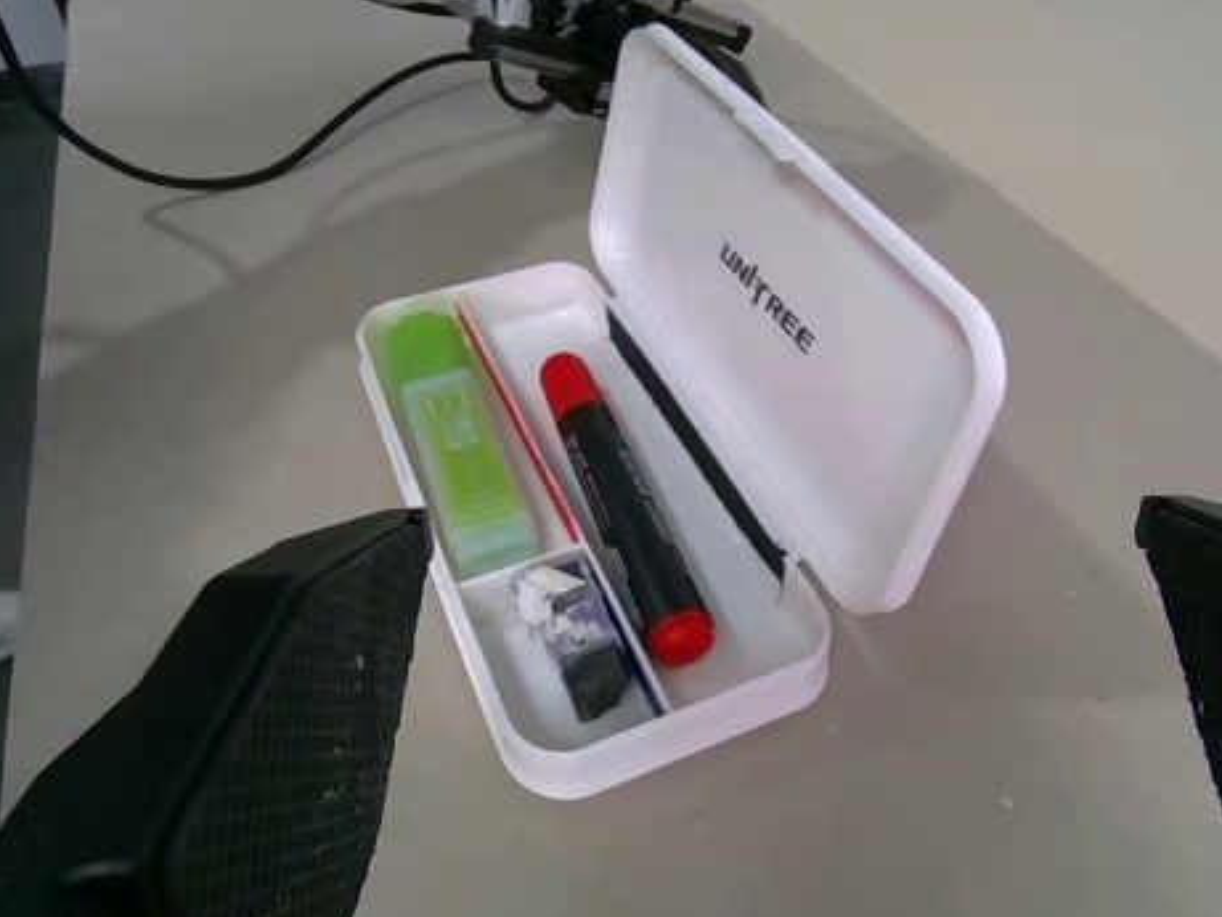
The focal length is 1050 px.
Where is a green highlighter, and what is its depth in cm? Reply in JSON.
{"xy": [483, 518], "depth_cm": 28.7}
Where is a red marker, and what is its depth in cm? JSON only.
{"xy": [677, 624], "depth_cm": 25.9}
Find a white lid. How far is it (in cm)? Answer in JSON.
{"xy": [836, 369], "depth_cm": 26.2}
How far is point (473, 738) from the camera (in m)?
0.255
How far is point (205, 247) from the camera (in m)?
0.409
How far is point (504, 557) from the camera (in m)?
0.288
